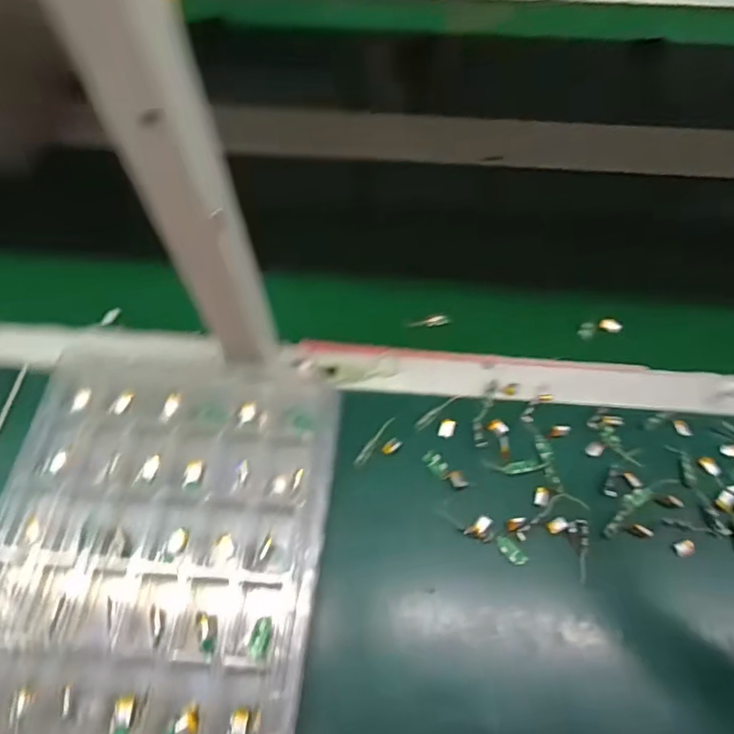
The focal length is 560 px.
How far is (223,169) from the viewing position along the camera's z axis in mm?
386

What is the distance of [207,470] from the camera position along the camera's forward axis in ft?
1.492

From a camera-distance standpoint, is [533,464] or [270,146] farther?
[270,146]

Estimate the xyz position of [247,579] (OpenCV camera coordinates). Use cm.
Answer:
(-8.7, 15.7, 40.8)

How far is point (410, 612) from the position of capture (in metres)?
0.443

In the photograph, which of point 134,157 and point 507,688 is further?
point 507,688

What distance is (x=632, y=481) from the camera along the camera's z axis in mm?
474

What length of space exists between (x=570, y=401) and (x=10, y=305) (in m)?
0.697

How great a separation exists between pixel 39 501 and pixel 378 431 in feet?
0.913

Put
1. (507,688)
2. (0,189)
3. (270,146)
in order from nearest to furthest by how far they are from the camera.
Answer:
(507,688) → (0,189) → (270,146)

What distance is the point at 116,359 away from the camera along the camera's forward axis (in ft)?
1.633

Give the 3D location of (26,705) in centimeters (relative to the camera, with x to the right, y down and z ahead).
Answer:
(-22.8, 22.8, 37.8)

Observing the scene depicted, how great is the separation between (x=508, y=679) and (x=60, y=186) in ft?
2.568

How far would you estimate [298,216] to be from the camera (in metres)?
0.988

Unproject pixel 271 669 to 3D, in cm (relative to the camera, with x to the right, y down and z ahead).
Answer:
(-6.4, 20.5, 37.3)

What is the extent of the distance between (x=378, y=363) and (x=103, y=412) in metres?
0.249

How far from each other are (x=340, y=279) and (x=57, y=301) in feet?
1.453

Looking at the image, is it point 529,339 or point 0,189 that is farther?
point 529,339

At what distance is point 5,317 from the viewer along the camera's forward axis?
2.439 ft

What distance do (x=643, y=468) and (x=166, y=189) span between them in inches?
17.16

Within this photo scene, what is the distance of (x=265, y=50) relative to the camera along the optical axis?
902 mm

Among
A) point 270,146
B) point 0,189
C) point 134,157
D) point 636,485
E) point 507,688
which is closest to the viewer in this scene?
point 134,157

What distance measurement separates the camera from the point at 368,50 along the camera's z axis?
0.942 meters
